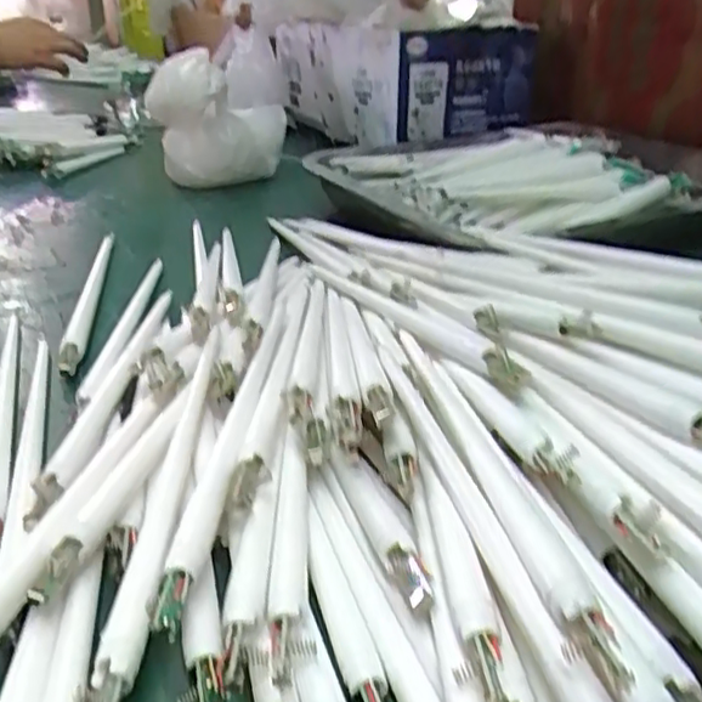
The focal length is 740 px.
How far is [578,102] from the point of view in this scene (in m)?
0.830

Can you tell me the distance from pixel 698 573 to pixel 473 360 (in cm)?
12.1

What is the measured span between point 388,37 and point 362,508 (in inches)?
21.54

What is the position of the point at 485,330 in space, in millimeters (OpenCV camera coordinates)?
(59, -9, 326)

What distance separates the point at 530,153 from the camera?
0.552m

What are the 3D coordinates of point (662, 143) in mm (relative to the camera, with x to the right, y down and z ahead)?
(293, -195, 694)

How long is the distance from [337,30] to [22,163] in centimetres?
33.3

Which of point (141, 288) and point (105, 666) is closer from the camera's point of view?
point (105, 666)

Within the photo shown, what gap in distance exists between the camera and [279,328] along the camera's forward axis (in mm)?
364

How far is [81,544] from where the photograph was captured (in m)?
0.230

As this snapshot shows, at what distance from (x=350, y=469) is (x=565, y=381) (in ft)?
0.293

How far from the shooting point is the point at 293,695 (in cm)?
19.3

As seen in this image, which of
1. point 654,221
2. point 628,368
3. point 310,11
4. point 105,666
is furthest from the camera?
point 310,11

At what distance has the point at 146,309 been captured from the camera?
409 mm

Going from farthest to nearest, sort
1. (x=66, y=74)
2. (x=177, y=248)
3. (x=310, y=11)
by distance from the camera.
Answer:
1. (x=66, y=74)
2. (x=310, y=11)
3. (x=177, y=248)

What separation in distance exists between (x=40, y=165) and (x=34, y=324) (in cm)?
35.8

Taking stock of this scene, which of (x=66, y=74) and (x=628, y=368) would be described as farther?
(x=66, y=74)

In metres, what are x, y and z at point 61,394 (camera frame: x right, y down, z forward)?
(-0.133, 0.020, 0.338)

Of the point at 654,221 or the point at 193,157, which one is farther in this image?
the point at 193,157

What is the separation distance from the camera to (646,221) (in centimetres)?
48.1

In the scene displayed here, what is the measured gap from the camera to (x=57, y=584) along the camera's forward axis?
0.218m

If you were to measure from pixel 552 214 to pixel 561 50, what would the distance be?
0.423 meters

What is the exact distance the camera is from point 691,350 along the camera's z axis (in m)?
0.274
